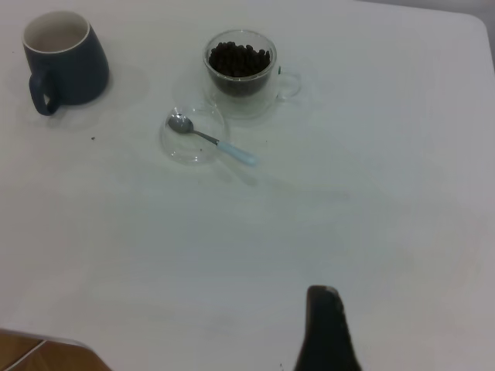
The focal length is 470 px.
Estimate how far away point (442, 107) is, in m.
0.616
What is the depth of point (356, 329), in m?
0.461
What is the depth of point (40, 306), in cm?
46.9
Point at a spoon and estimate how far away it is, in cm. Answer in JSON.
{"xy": [178, 121], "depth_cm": 58.9}
